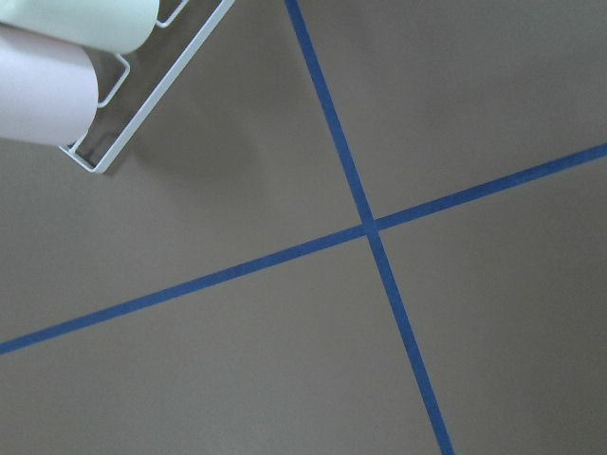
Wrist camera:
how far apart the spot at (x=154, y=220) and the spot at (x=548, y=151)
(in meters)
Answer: 0.325 metres
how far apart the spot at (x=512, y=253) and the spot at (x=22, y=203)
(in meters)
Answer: 0.420 metres
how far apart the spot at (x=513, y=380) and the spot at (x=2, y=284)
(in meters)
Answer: 0.445 metres
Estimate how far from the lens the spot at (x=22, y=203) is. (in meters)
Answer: 0.392 metres
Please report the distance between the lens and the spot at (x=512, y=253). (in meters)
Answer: 0.347 metres
